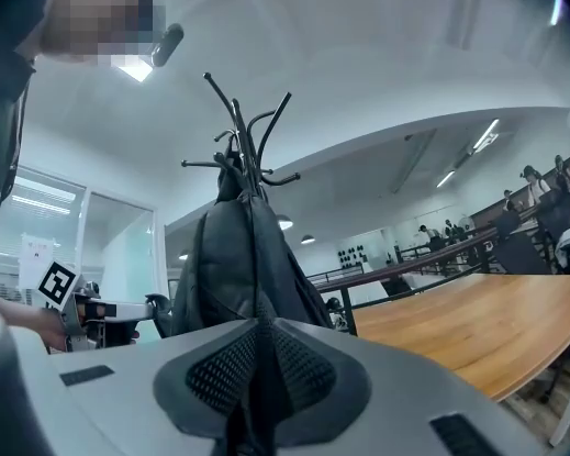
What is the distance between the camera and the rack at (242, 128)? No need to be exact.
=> 0.46 m
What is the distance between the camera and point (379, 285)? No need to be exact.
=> 4.36 m
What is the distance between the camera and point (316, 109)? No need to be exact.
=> 1.70 m
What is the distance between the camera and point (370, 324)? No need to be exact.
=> 0.70 m
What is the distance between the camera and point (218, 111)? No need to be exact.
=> 2.02 m
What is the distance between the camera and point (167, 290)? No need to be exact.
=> 1.74 m
